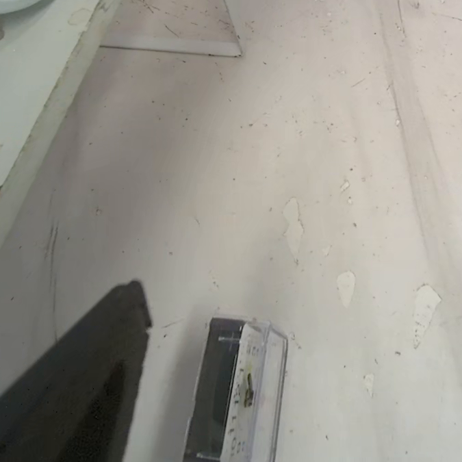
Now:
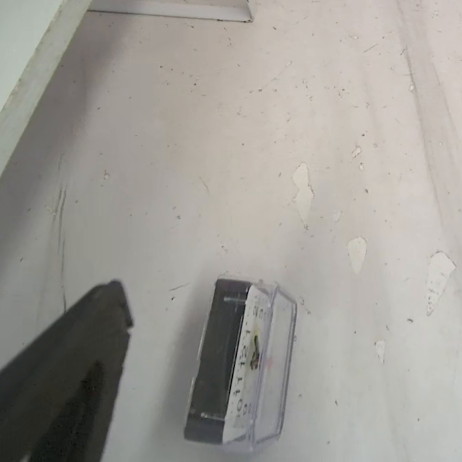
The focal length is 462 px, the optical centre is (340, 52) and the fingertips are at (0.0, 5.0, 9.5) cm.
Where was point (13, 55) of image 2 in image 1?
[22, 111]
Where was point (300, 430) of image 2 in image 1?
out of view
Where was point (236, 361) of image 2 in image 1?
[231, 400]
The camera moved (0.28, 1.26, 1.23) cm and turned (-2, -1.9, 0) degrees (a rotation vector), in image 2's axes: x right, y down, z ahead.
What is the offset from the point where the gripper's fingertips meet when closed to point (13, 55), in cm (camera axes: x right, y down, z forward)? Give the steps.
Same point in image 1: (22, 111)
Lens distortion: small, but non-square pixels can throw off triangulation
Depth by eye: about 15.2 cm
Right of the camera = (x - centre x) * depth / focal length = (13 - 340) * 15.2 / 462 = -10.8 cm
Down from the camera = (y - centre y) * depth / focal length = (55 - 52) * 15.2 / 462 = 0.1 cm
From the fingertips = (right, down, depth) - fingertips = (-10.8, 0.1, 15.2) - (0.0, 5.0, 9.5) = (-10.8, -4.9, 5.7) cm
Would closing now pinch that exact spot? no
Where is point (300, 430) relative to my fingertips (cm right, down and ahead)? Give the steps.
Same point in image 1: out of view, so can't triangulate
Depth by eye: about 22.6 cm
Right of the camera: about -2.0 cm
Down from the camera: about 17.4 cm
From the fingertips = (right, down, depth) - fingertips = (-2.0, 17.4, 22.6) - (0.0, 5.0, 9.5) = (-2.0, 12.4, 13.1) cm
Would closing now pinch that exact spot? no
